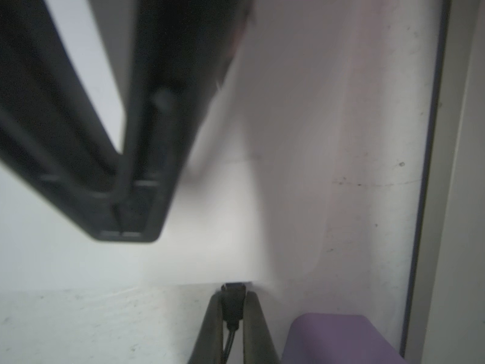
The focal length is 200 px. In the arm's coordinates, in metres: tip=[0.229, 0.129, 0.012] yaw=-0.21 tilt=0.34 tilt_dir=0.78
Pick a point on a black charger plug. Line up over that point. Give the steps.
Black charger plug: pixel (233, 308)
Going straight down, the gripper lands at: (215, 302)
Error right in the picture ≈ 0.006 m
Error up in the picture ≈ 0.004 m
Picture right, in the arm's axes = (cos(yaw), sin(yaw)) = (cos(-0.21), sin(-0.21)) = (0.978, -0.208)
Picture up, in the arm's axes = (-sin(yaw), cos(yaw)) = (0.208, 0.978)
Move = error right · picture right + error up · picture up = 0.006 · (0.978, -0.208) + 0.004 · (0.208, 0.978) = (0.007, 0.003) m
Target = tip + move = (0.229, 0.129) + (0.007, 0.003) = (0.236, 0.132) m
Length of the move = √(0.007² + 0.003²) = 0.008 m
Lined up before moving (within 0.02 m)? 0.008 < 0.02, so yes
